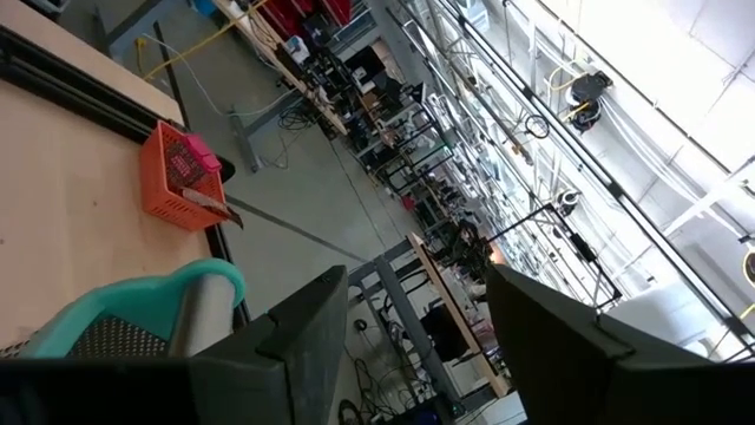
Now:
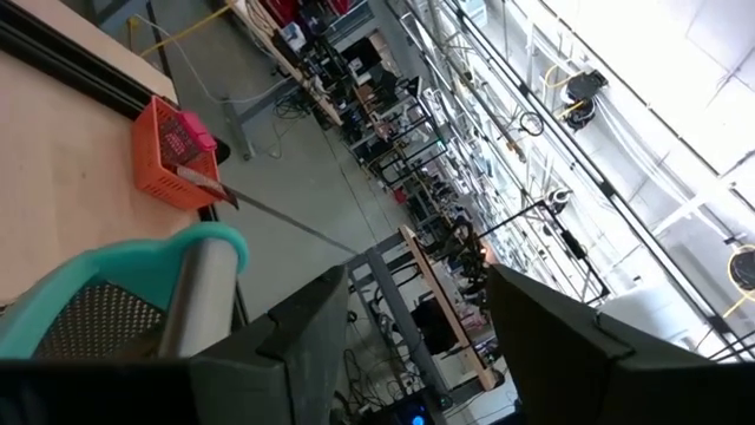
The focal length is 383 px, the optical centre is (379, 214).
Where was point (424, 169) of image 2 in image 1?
[431, 174]
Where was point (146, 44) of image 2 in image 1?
[154, 63]
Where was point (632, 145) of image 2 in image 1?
[640, 145]
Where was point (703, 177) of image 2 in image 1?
[714, 175]
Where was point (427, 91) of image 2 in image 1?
[432, 97]
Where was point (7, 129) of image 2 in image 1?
[22, 161]
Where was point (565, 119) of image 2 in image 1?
[571, 121]
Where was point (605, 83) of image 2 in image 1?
[610, 83]
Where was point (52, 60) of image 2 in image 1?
[63, 92]
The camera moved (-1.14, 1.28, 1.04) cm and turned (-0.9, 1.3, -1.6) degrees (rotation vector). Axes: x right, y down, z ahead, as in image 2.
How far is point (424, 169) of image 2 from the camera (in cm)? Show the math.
Same point in image 1: (431, 174)
Lens distortion: small
Corrected for the turn = (431, 174) rotated by (0.9, -1.3, 1.6) degrees = (423, 169)
Shift in x = 423 - 424 = -1 px, too small to triangulate
Estimated depth: about 525.8 cm
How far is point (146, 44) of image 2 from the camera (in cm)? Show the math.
Same point in image 1: (154, 63)
Lens distortion: small
Corrected for the turn = (154, 63) rotated by (0.9, -1.3, 1.6) degrees = (145, 47)
Shift in y = 47 - 44 = 3 px, too small to triangulate
Estimated depth: about 257.9 cm
